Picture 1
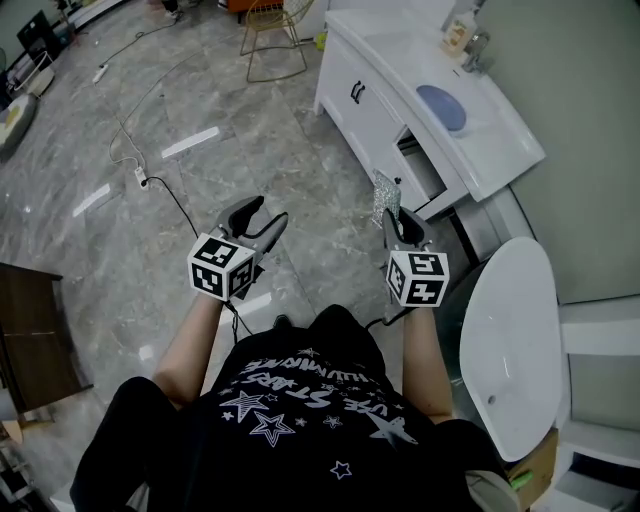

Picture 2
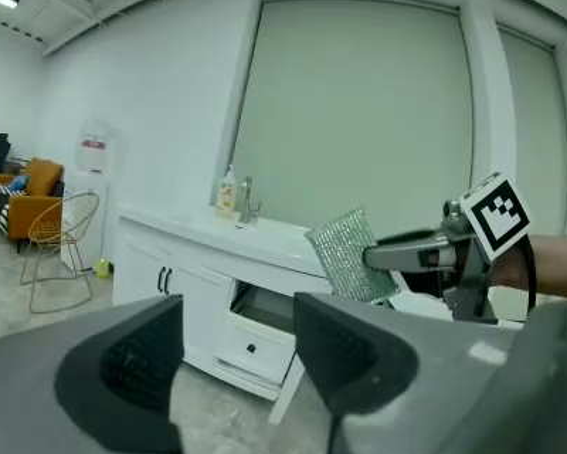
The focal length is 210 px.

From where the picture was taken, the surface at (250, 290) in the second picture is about 84 centimeters away.
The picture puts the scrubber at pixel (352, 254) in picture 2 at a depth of 29 centimeters.
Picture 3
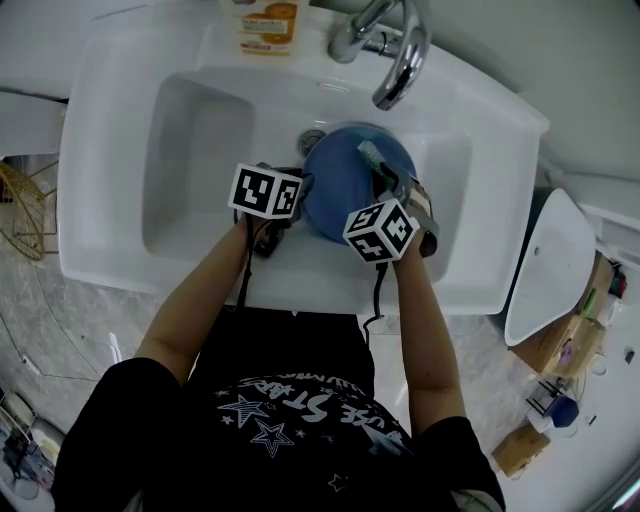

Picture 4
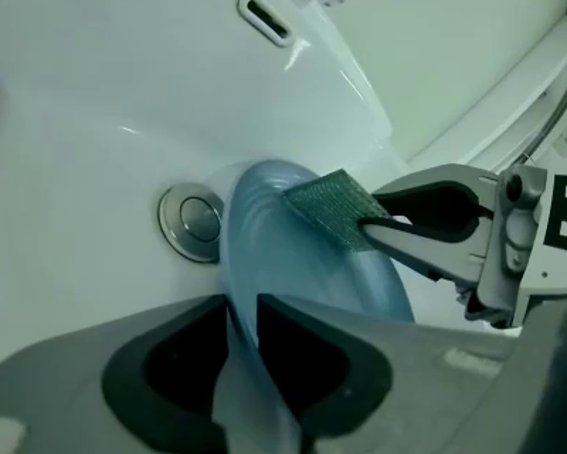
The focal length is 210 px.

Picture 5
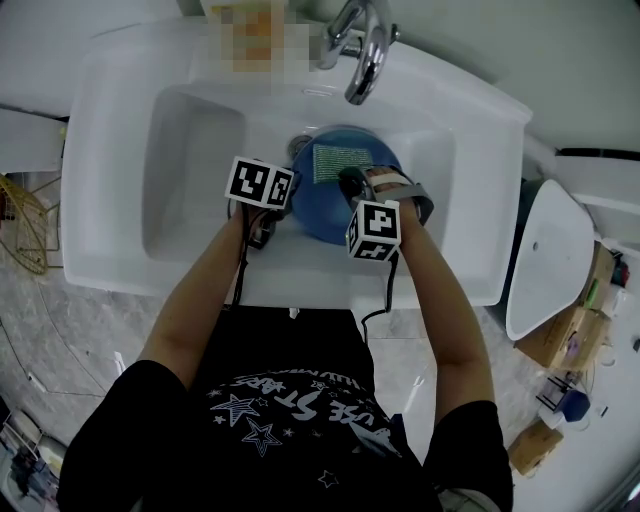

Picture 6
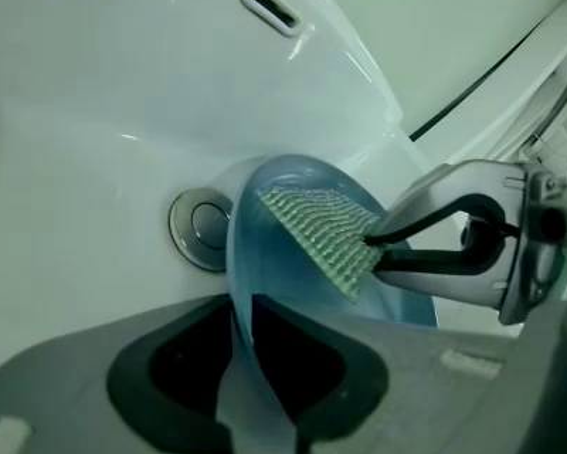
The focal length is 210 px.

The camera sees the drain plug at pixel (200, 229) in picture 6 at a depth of 12 centimeters.
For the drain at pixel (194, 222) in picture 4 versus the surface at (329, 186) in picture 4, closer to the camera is the drain at pixel (194, 222) in picture 4.
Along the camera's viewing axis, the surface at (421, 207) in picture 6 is 13 centimeters out.
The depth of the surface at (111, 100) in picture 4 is 9 centimeters.
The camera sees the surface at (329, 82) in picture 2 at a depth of 110 centimeters.
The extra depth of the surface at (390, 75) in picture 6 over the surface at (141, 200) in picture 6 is 24 centimeters.
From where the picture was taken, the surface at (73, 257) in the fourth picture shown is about 7 centimeters away.
